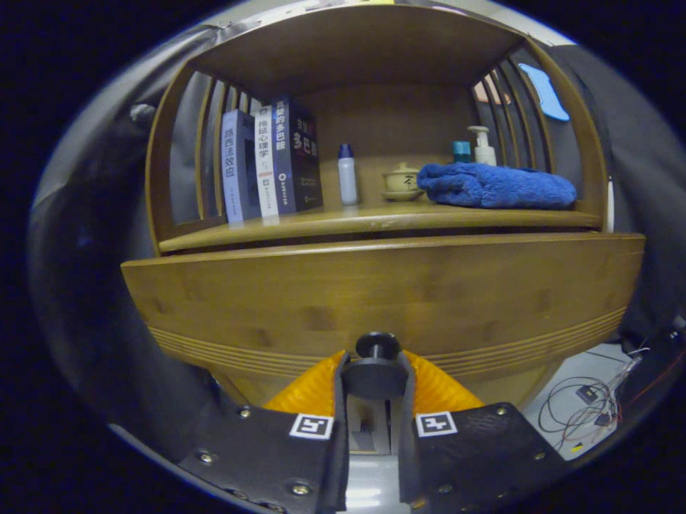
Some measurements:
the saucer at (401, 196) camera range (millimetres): 408
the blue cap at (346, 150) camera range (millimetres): 418
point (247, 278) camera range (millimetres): 150
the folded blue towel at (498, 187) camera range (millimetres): 182
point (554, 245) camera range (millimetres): 110
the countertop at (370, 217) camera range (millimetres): 182
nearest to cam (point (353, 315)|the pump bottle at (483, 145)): point (353, 315)
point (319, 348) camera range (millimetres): 157
